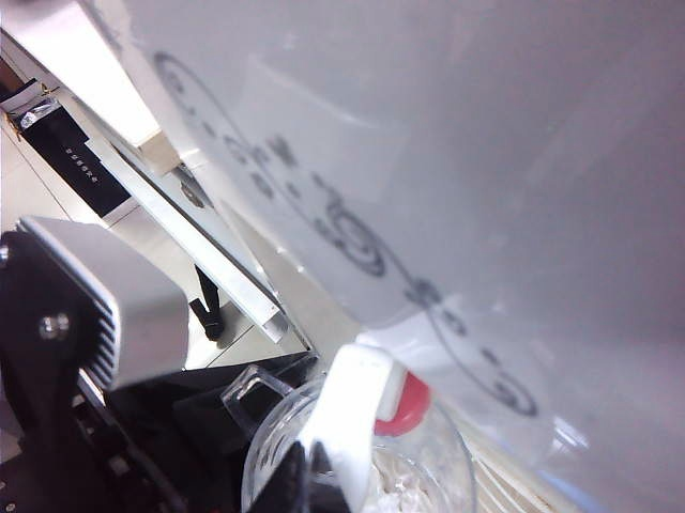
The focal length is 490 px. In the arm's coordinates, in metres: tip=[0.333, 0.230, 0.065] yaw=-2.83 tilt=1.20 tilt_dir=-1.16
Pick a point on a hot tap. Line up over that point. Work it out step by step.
Hot tap: pixel (406, 404)
Where the gripper would land: (306, 447)
Offset right in the image ≈ 0.015 m
Offset up in the image ≈ 0.018 m
Image right, in the arm's axes = (cos(yaw), sin(yaw)) = (cos(-2.83), sin(-2.83)) = (-0.952, -0.307)
Image up, in the arm's axes = (-sin(yaw), cos(yaw)) = (0.307, -0.952)
Move = offset right × image right + offset up × image up = 0.015 × (-0.952, -0.307) + 0.018 × (0.307, -0.952) = (-0.009, -0.022) m
New position = tip + move = (0.333, 0.230) + (-0.009, -0.022) = (0.324, 0.208) m
Length of the move = √((-0.009)² + (-0.022)²) = 0.024 m
Lined up already (within 0.02 m)? 0.024 ≥ 0.02, so no
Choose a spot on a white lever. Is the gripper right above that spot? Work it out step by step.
White lever: pixel (348, 410)
Where the gripper would land: (306, 447)
Offset right in the image ≈ 0.008 m
Offset up in the image ≈ 0.008 m
Image right, in the arm's axes = (cos(yaw), sin(yaw)) = (cos(-2.83), sin(-2.83)) = (-0.952, -0.307)
Image up, in the arm's axes = (-sin(yaw), cos(yaw)) = (0.307, -0.952)
Move = offset right × image right + offset up × image up = 0.008 × (-0.952, -0.307) + 0.008 × (0.307, -0.952) = (-0.005, -0.010) m
New position = tip + move = (0.333, 0.230) + (-0.005, -0.010) = (0.328, 0.220) m
Length of the move = √((-0.005)² + (-0.010)²) = 0.011 m
Lined up (within 0.02 m)? 0.011 < 0.02, so yes
